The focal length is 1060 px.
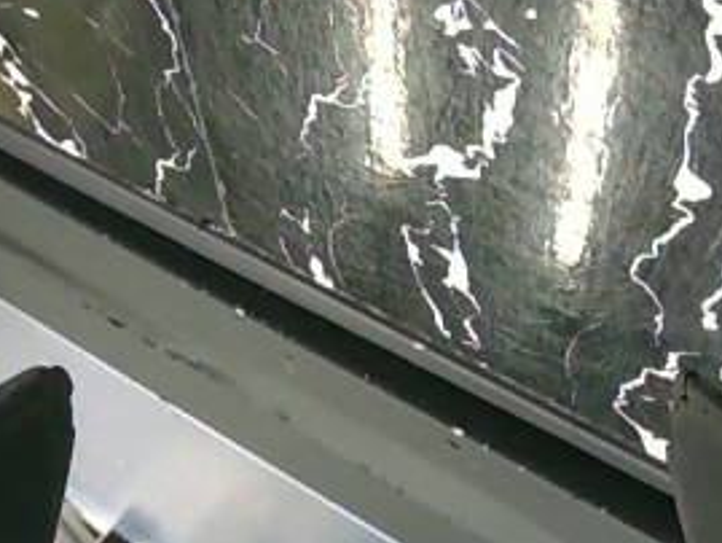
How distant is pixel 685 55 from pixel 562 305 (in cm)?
8.6

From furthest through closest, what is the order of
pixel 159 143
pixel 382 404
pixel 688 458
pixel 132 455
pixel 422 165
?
pixel 132 455 → pixel 382 404 → pixel 159 143 → pixel 422 165 → pixel 688 458

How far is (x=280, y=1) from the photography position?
22.3 cm

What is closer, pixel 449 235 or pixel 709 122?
pixel 709 122

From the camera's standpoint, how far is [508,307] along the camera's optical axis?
259mm

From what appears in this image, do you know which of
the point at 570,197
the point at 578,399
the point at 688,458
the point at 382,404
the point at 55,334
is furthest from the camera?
the point at 55,334

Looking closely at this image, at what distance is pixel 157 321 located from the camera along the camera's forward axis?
16.16 inches

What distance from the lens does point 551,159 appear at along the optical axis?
209 mm

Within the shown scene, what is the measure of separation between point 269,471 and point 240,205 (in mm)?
195

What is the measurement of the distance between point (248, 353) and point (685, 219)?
213 millimetres

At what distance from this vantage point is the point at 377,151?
24.2 cm

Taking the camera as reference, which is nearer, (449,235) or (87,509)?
(449,235)

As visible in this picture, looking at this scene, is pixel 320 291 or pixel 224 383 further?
pixel 224 383

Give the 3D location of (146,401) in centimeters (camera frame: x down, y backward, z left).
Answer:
(6.2, -50.4, 10.2)

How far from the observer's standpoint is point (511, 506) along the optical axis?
34.0 cm

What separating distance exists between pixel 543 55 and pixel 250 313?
0.631 feet

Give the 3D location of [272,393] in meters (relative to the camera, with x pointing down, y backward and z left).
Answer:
(0.045, -0.394, 0.033)

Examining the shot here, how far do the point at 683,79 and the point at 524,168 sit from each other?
48mm

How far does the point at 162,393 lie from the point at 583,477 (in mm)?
224

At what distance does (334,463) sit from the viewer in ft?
1.332

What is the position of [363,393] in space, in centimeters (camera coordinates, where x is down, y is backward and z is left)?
(4.0, -34.6, -0.1)

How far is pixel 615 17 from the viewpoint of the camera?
17.3 cm

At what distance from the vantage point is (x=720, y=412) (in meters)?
0.126
